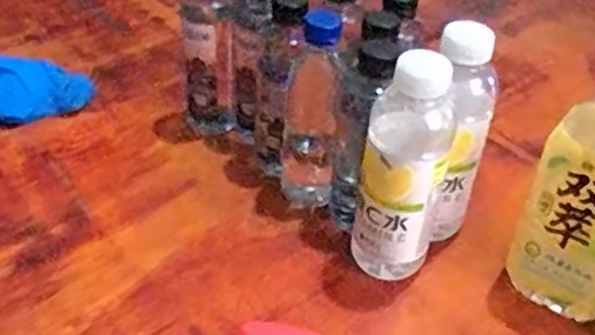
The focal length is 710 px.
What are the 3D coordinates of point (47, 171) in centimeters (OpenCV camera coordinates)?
(-23.8, 0.3, 68.4)

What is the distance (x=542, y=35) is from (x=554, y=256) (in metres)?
0.482

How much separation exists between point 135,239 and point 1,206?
129 mm

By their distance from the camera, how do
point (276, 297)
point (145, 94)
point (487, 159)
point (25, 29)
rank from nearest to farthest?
point (276, 297) < point (487, 159) < point (145, 94) < point (25, 29)

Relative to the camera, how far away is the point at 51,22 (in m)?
0.952

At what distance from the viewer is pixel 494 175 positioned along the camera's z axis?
0.722 m

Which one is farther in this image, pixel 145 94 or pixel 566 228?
pixel 145 94

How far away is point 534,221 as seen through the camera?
1.772ft

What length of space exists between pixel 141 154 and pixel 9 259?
16.9 centimetres

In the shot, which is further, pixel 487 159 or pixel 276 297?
pixel 487 159

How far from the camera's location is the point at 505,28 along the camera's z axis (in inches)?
35.96

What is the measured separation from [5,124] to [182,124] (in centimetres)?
18.7

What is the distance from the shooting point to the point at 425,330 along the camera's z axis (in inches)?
21.76

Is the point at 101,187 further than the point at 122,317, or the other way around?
the point at 101,187

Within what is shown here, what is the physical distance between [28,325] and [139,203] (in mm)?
155

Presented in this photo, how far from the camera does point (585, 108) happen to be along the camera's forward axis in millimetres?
549

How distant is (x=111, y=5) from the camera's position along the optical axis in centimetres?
99.9

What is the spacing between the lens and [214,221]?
644 millimetres

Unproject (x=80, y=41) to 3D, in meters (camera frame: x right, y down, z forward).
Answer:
(-0.277, -0.161, 0.917)

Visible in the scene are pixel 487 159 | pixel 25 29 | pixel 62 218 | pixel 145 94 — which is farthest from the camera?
pixel 25 29

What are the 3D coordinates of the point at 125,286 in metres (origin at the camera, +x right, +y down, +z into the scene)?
(-0.140, 0.097, 0.579)

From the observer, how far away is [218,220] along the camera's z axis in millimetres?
645

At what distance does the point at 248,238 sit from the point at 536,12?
621 mm
